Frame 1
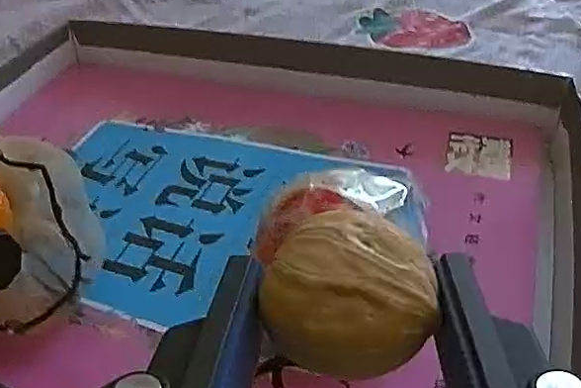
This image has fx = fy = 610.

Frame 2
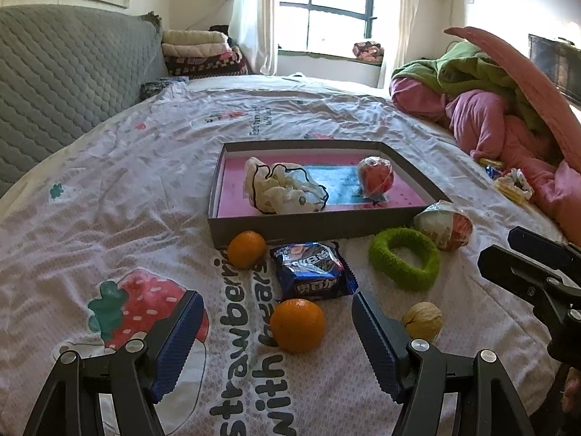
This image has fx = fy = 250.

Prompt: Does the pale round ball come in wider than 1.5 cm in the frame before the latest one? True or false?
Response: True.

